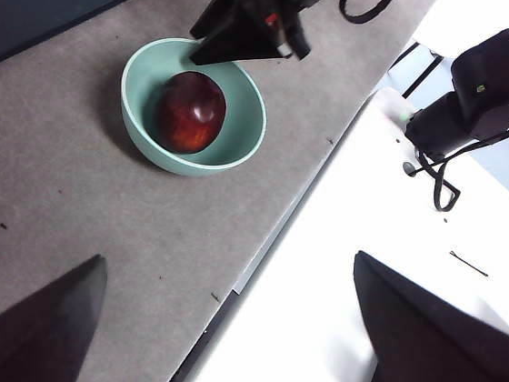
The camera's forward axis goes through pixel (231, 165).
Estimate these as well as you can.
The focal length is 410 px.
Taking the point where the gripper's fingers meet when closed as the origin, give the x, y, z location of the plum in centimetres along the camera axes, x right, y down, z forward. (-3.2, -7.0, 19.2)
